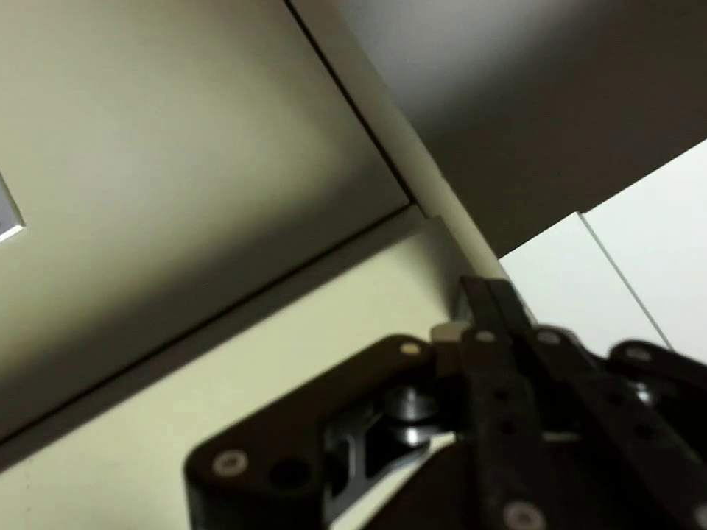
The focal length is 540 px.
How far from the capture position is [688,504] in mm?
69

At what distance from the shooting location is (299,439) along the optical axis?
0.301 ft

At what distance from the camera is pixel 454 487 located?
8.3cm

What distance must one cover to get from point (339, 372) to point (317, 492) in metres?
0.026

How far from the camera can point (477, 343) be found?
0.123 metres

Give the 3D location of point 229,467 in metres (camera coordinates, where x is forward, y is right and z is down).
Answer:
(0.085, -0.019, 0.032)

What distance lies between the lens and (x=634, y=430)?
0.086 meters

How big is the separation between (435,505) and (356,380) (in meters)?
0.033

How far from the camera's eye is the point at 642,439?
8.4 cm

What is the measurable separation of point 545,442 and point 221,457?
5.2 centimetres

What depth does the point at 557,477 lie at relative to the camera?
7.4cm

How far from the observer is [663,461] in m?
0.078

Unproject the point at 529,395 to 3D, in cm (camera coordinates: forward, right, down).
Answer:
(9.6, 3.2, 2.4)

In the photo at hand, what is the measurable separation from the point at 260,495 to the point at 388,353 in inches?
1.69

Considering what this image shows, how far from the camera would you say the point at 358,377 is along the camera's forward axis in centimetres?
10.9

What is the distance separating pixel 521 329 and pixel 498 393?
39mm

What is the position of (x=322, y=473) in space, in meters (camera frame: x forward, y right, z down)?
(0.087, -0.005, 0.034)
